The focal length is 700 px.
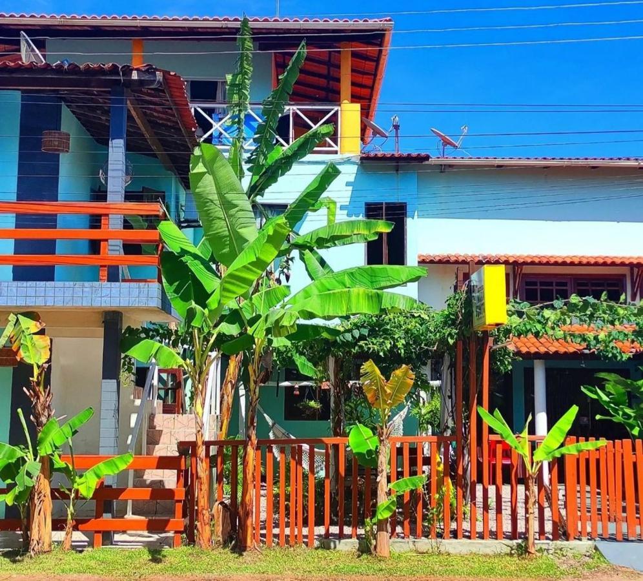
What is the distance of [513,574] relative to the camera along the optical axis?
7.67 m

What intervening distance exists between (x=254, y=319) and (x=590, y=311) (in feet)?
15.1

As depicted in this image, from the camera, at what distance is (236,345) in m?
8.05

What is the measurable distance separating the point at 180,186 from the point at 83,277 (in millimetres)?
4022

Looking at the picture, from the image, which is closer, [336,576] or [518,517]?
[336,576]

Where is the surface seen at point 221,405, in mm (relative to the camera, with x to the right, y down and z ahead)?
(-1293, 1486, 9086)

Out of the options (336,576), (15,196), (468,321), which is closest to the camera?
(336,576)

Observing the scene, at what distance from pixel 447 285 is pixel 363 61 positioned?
223 inches

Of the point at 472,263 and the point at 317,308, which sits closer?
the point at 317,308

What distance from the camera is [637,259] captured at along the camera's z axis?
1501 cm

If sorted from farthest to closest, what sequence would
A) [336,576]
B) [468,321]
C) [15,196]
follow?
[15,196]
[468,321]
[336,576]

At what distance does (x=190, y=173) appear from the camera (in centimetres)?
773

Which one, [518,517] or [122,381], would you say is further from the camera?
[122,381]

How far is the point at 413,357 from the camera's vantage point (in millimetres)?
10453

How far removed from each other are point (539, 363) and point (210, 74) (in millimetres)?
9600

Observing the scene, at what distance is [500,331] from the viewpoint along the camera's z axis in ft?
31.2

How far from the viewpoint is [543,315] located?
30.8 feet

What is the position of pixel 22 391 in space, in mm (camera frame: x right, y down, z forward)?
(-4441, 1499, 10398)

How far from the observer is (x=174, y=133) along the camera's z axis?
12867mm

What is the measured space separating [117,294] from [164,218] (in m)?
1.26

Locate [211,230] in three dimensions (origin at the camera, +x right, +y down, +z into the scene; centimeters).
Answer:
(-127, -69, 808)

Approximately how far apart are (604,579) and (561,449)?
1.44 metres

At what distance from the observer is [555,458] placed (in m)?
8.40
